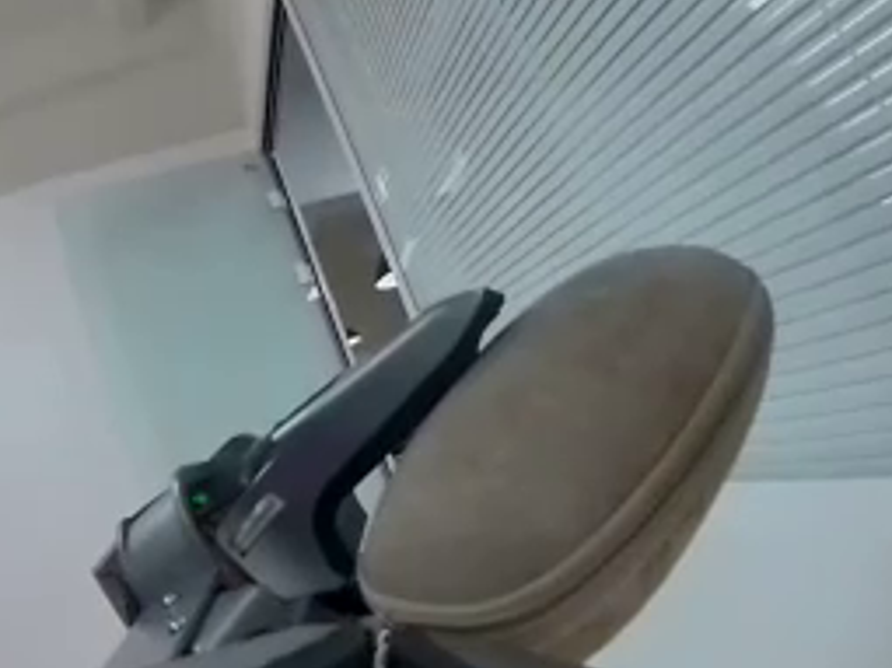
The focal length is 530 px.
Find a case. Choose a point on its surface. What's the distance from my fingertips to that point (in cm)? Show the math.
Where the fingertips would meet: pixel (345, 608), depth ≈ 10.7 cm
Case: pixel (575, 456), depth ≈ 11.0 cm
Forward = object depth - fingertip depth = 11.0 - 10.7 = 0.3 cm
Right of the fingertips ≈ 5.0 cm
Down from the fingertips ≈ -3.2 cm
Straight-line distance = √(forward² + right² + down²) = √(0.3² + 5.0² + (-3.2)²) = 5.9 cm
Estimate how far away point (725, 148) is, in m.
0.418
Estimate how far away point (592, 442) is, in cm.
11.1
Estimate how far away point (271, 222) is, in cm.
209.9
